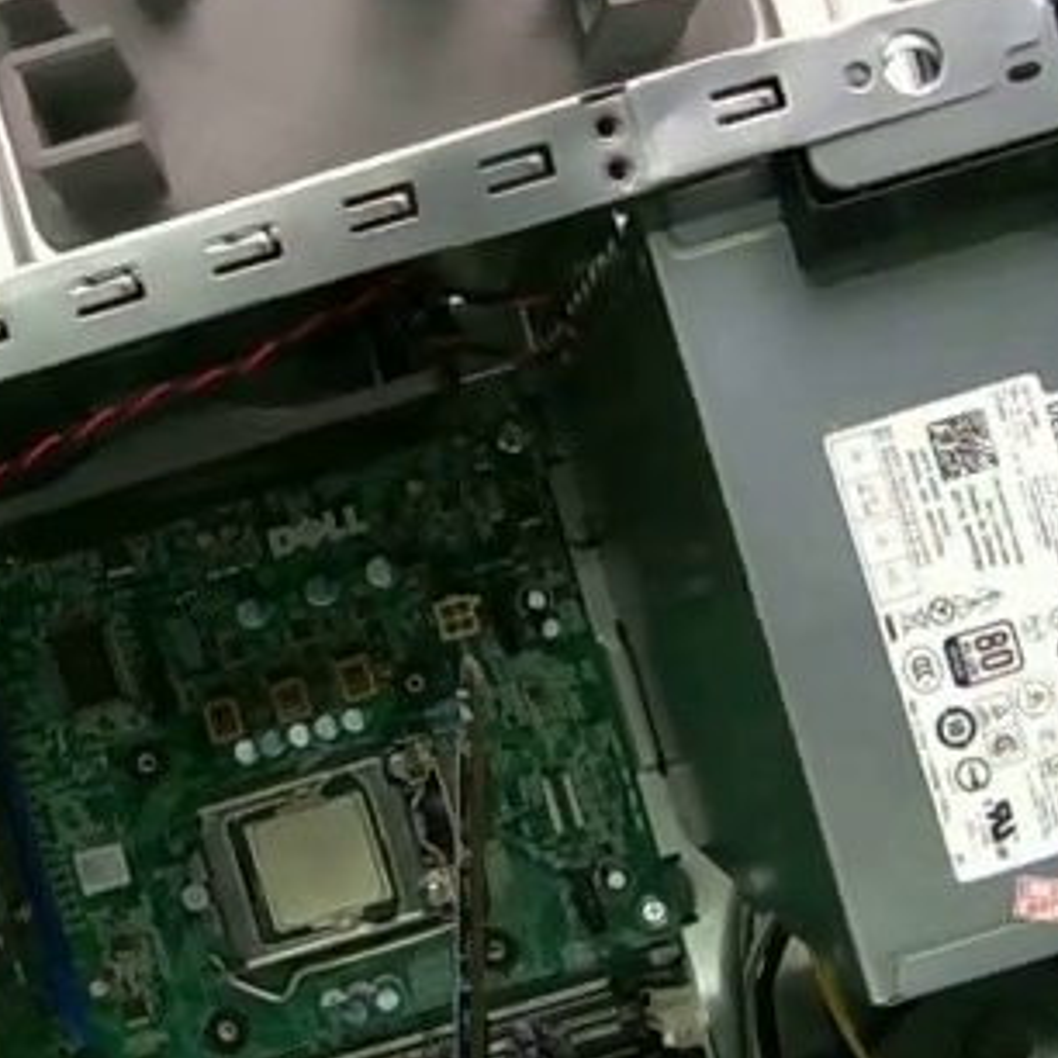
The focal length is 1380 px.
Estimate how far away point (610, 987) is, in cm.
36.6
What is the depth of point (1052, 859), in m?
0.226
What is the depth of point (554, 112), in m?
0.211
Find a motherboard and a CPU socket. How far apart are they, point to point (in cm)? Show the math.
Motherboard: at (95, 907), depth: about 36.8 cm
CPU socket: at (316, 855), depth: about 36.2 cm
Offset in the image plane: about 6.2 cm
Depth offset = 36.8 - 36.2 = 0.6 cm
Total distance = sqrt(offset in the image plane^2 + depth offset^2) = sqrt(6.2^2 + 0.6^2) = 6.2 cm
